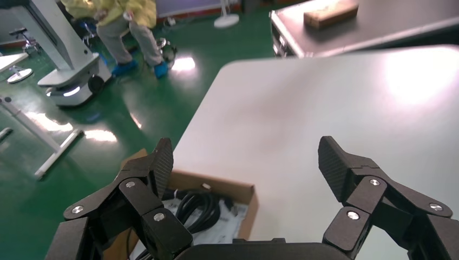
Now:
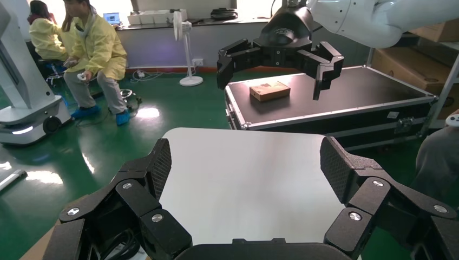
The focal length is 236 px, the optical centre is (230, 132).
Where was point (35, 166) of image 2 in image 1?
[90, 125]
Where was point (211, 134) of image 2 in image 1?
[279, 64]
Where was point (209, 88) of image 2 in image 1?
[248, 27]
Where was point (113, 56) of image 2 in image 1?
[141, 1]
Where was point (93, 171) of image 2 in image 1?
[141, 127]
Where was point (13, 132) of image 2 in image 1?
[64, 95]
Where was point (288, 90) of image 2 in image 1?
[355, 10]
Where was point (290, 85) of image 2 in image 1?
[356, 4]
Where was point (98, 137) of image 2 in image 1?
[141, 92]
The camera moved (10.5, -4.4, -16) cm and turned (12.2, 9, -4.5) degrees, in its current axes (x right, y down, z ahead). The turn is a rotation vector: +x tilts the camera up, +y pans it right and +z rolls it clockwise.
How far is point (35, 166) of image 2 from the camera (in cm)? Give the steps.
Match in image 1: (90, 125)
Lens distortion: small
Corrected for the turn = (90, 125) rotated by (-12.2, -9, 4.5) degrees = (31, 164)
Parallax in x = 31 - 35 = -4 px, too small to triangulate
Depth ≈ 191.6 cm
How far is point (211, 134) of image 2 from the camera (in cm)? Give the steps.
Match in image 1: (279, 64)
Lens distortion: small
Corrected for the turn = (279, 64) rotated by (-12.2, -9, 4.5) degrees = (243, 119)
Parallax in x = 243 - 211 = 32 px
Pixels from centre = 243 - 230 = 13 px
Depth = (focal length · move right - pixels from centre · move ahead) / parallax = (236 · 10.5 - 13 · (-16)) / 32 = (2478 - (-208)) / 32 = 2686 / 32 = 83.9 cm
